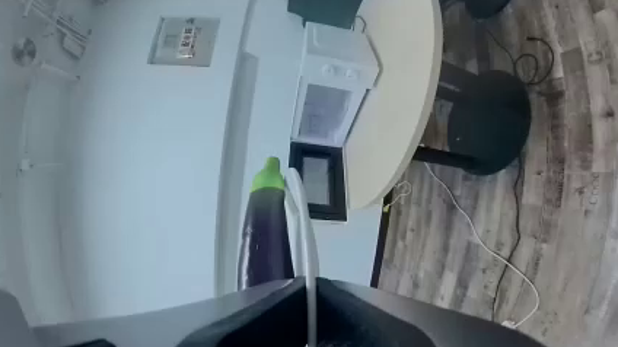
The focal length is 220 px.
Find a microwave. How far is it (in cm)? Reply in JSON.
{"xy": [338, 59], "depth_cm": 62.7}
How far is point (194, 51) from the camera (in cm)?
152.7
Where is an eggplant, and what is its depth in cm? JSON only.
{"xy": [264, 242], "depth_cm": 13.9}
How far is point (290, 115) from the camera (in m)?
1.770
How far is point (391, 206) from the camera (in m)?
1.931
